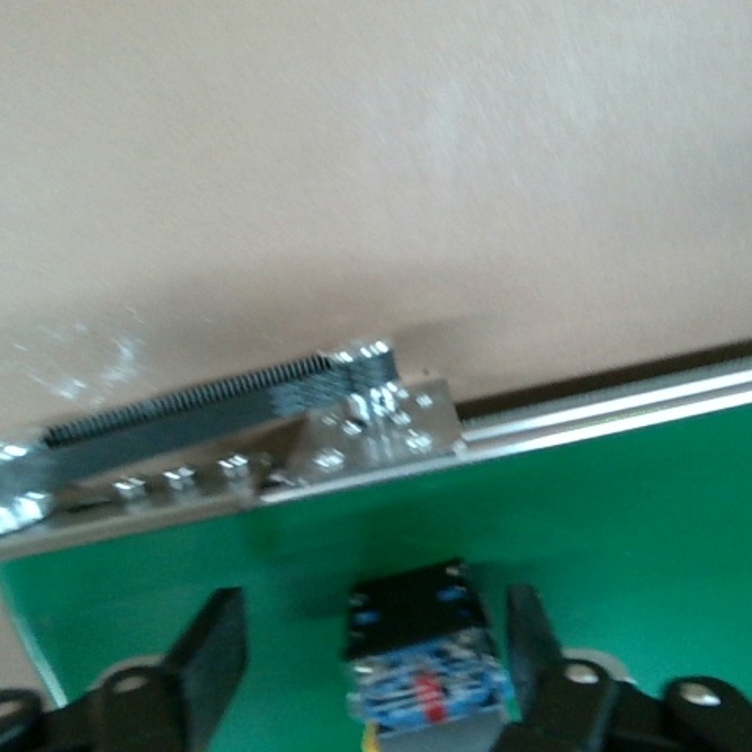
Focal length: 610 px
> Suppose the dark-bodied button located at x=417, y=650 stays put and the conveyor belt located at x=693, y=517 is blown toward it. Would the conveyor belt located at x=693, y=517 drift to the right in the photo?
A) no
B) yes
A
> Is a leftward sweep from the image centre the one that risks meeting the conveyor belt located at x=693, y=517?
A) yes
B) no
B
